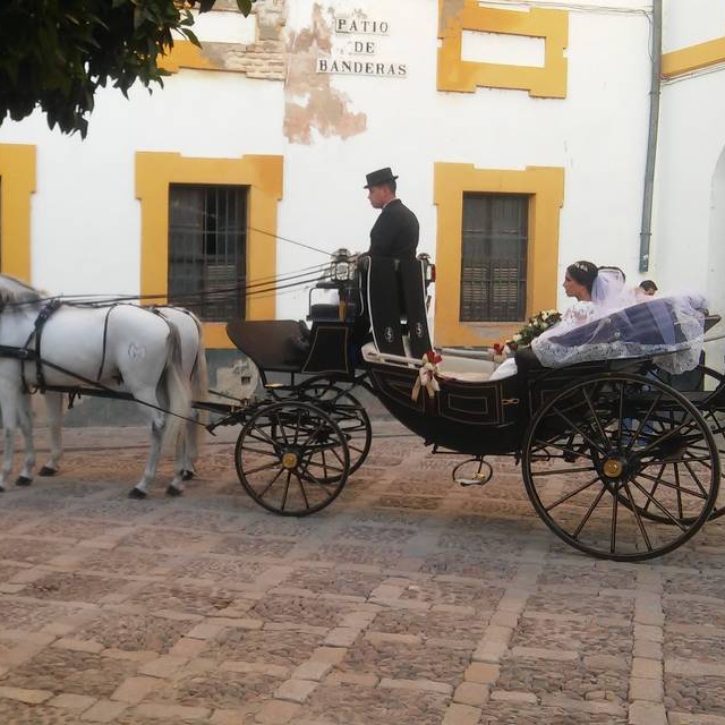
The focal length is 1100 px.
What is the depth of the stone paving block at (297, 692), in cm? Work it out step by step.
Edge pixels: (275, 695), (319, 683)
True size: about 17.7 cm
Size in the image = sqrt((319 - 275)^2 + (695 - 683)^2) = 46 px
Distance = focal length * true size / size in the image = 1100 * 17.7 / 46 = 423.3 cm
